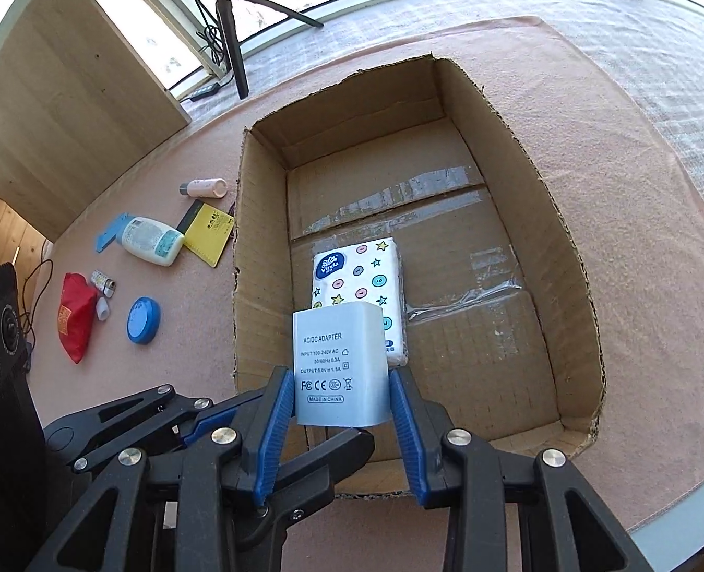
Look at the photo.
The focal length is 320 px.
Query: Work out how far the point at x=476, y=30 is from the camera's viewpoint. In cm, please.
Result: approximately 28.1 centimetres
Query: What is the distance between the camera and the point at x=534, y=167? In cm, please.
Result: approximately 13.4 centimetres
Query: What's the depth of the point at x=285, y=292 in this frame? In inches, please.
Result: approximately 8.7 inches
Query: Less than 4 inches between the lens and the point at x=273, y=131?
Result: no
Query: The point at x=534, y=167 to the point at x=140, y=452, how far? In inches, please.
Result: approximately 7.6 inches
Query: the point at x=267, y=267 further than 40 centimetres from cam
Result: no
